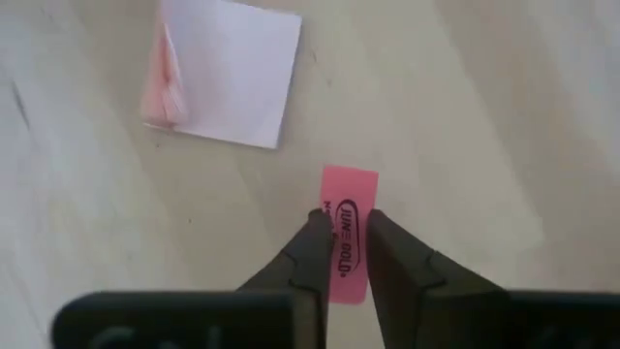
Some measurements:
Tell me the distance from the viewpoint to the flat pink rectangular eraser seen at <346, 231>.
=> 101 millimeters
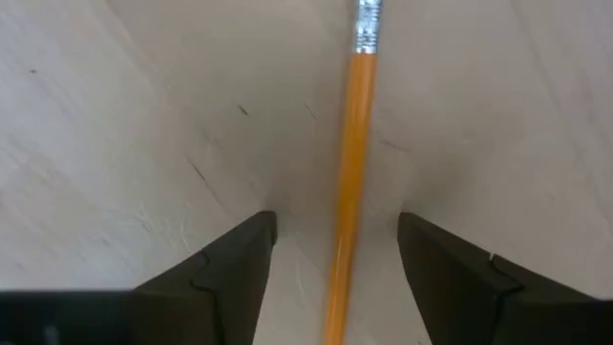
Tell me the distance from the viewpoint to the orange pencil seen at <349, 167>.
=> 91 millimeters
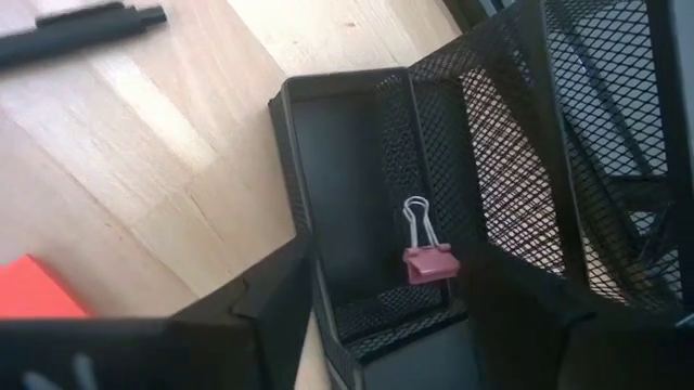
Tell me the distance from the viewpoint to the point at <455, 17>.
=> 194 millimeters
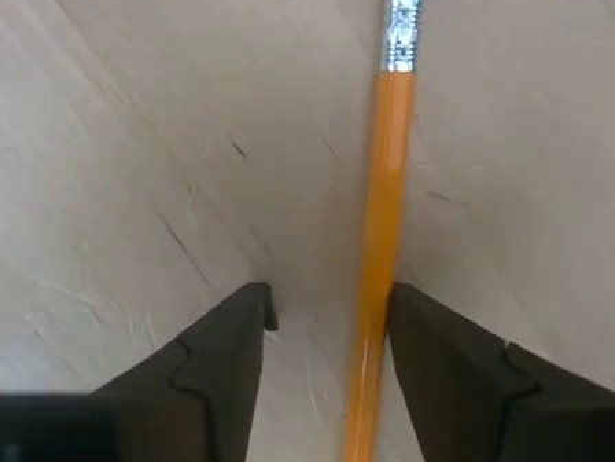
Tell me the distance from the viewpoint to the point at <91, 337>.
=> 86 millimeters
